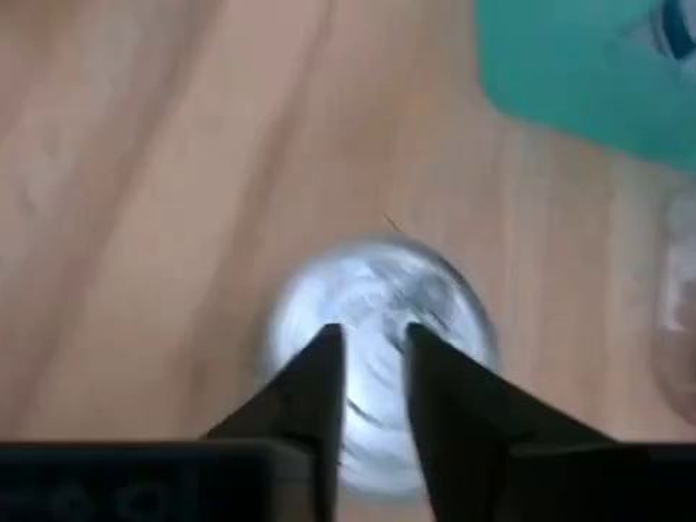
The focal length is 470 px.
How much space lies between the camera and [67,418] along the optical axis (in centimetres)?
13.4

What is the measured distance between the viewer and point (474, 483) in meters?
0.065

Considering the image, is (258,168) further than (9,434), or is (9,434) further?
(258,168)

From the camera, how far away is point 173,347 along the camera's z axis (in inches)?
5.99

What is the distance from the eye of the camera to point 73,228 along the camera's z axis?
0.148 metres

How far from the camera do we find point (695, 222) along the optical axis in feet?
0.999

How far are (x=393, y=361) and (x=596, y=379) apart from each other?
0.120 meters

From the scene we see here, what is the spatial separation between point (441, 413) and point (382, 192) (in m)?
0.139

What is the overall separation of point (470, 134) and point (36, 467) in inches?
9.24

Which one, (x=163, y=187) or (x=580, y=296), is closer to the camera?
(x=163, y=187)

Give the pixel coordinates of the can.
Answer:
(384, 326)

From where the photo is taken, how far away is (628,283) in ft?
0.858

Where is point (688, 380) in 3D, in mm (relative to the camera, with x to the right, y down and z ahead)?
(184, 65, 261)

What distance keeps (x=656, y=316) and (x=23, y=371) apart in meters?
0.295

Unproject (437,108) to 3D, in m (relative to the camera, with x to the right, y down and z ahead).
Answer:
(0.043, -0.075, 0.233)

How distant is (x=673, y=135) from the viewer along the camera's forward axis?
0.943 ft

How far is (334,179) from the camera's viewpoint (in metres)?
0.196

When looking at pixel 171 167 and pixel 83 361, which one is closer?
pixel 83 361
